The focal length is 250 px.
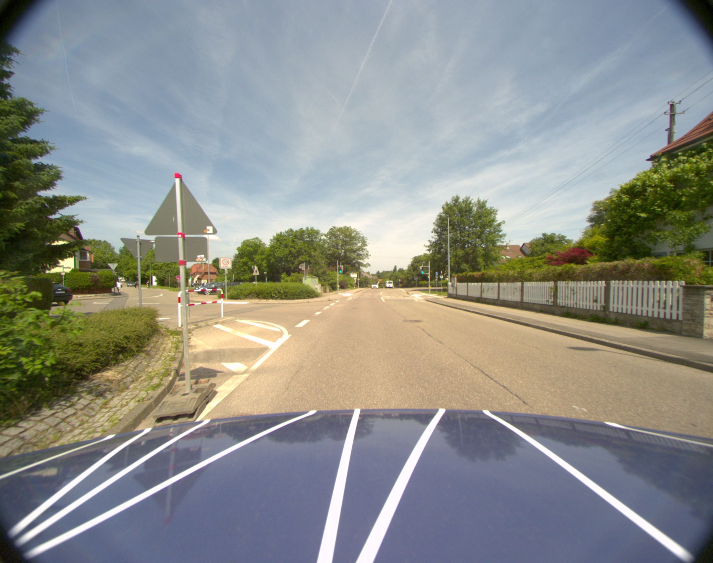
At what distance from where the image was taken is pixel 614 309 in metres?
8.08

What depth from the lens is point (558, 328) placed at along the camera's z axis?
27.7ft

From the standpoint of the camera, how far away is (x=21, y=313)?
2369 mm

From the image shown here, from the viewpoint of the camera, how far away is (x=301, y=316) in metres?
12.6

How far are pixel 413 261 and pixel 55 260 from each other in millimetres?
69090

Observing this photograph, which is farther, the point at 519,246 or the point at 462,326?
the point at 519,246

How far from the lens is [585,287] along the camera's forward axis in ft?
30.2

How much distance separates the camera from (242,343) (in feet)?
23.8

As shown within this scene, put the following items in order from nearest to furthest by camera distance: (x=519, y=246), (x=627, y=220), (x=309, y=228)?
(x=627, y=220) → (x=309, y=228) → (x=519, y=246)

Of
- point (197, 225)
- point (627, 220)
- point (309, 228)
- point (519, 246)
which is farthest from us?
point (519, 246)

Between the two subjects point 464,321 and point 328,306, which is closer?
point 464,321

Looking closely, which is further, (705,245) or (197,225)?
(705,245)

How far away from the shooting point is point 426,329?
8896 mm

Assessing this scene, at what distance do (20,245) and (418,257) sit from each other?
2775 inches

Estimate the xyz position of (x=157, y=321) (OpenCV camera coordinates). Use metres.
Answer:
(-5.30, 0.98, 6.61)

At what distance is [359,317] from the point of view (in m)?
11.8

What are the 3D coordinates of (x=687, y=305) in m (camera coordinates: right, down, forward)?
(8.10, 0.51, 6.15)

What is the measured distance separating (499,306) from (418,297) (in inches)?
597

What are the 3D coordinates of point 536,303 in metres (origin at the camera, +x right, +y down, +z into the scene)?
(8.37, 0.88, 11.74)

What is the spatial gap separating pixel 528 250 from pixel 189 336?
76077 millimetres

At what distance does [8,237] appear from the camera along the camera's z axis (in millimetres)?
6599

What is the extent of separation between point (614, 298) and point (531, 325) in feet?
8.04

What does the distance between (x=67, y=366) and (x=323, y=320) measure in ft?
27.2
